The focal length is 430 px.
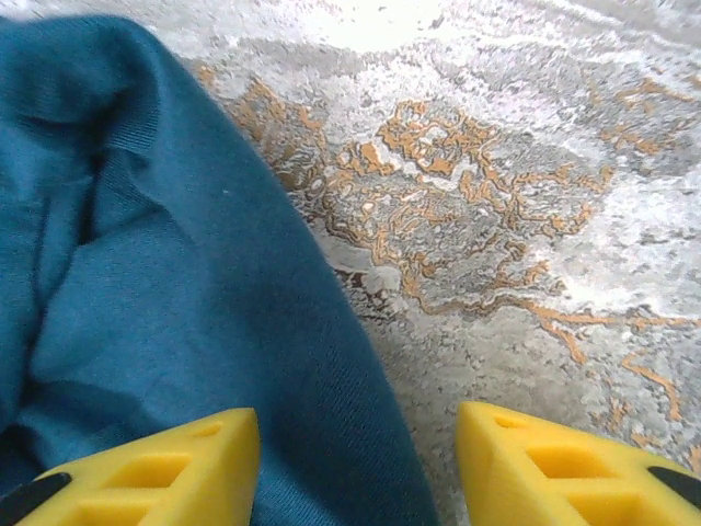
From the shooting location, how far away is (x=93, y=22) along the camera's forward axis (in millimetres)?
69

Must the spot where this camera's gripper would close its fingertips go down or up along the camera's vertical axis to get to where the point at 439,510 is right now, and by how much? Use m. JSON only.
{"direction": "down", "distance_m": 0.021}

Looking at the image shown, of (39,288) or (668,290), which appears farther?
(39,288)

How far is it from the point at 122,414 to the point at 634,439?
0.384 feet

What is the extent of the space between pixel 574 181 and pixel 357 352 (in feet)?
0.191

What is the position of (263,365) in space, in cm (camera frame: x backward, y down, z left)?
(-8.8, 2.1, 1.8)

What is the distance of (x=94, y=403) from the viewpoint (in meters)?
0.107

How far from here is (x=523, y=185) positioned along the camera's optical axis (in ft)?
0.303

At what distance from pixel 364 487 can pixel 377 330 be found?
0.033 m

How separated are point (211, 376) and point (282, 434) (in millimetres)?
22

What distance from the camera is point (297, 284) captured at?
3.13 inches

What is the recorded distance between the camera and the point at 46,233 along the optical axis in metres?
0.103

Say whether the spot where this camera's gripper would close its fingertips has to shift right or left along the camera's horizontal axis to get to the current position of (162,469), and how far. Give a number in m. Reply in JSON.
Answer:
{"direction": "left", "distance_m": 0.033}

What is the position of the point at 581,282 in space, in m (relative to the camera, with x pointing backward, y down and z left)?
(-0.090, 0.004, -0.048)

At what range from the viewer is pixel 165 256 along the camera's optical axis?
9.8 centimetres

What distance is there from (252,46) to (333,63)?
2.2 centimetres

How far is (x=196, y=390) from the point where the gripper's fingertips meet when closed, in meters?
0.039

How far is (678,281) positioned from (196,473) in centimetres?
9.7

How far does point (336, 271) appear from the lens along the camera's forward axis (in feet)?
0.335

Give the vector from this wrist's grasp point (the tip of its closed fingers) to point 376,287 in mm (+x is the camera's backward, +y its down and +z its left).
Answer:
(-7, -30, -5)

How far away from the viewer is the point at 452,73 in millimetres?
96

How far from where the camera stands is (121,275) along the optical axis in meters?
0.103

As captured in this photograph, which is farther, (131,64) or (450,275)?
(450,275)

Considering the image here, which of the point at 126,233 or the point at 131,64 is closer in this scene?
the point at 131,64

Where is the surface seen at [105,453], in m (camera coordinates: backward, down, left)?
(-0.072, 0.032, 0.042)
